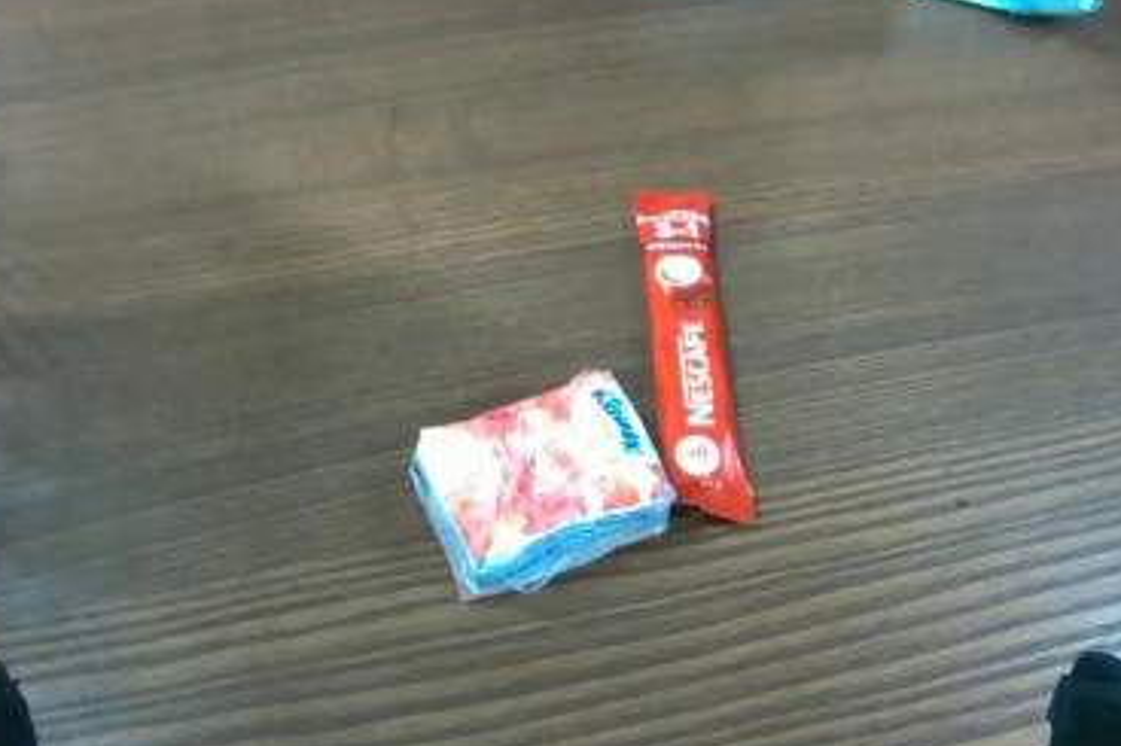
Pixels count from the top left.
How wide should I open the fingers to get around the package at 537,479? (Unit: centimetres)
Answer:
about 7.2 centimetres
